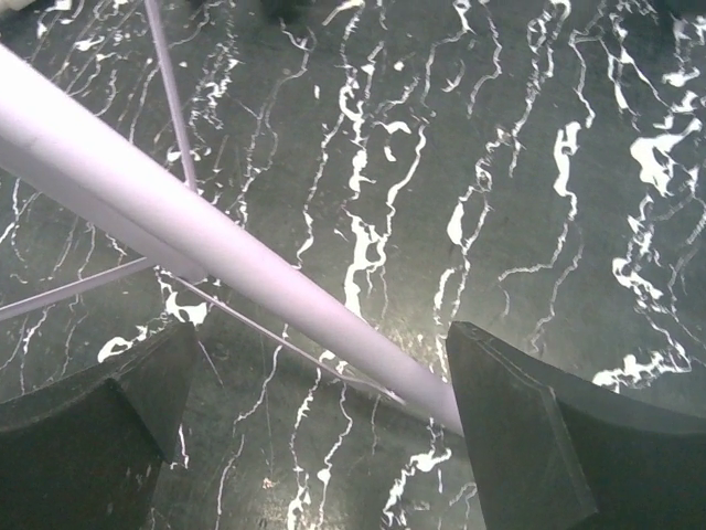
The camera sees the point at [86, 502] at a depth of 77 mm.
Along the optical axis, the point at [555, 93] lies beyond the point at [199, 410] by 47 mm.
The camera's distance to the point at [295, 277] comes out to 122 mm.
The camera is separated from the point at [698, 336] by 279 mm.
The point at [141, 61] appears at a camera distance of 345 mm.
